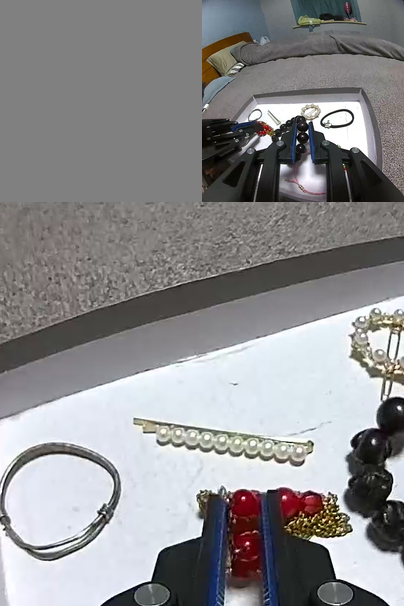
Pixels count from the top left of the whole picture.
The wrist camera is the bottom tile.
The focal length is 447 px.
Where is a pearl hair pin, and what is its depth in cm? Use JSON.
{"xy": [231, 441], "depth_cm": 16.2}
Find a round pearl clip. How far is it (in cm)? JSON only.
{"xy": [394, 346], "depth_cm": 19.2}
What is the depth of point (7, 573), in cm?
12.7
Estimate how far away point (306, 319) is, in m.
0.20
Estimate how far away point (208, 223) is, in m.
0.28
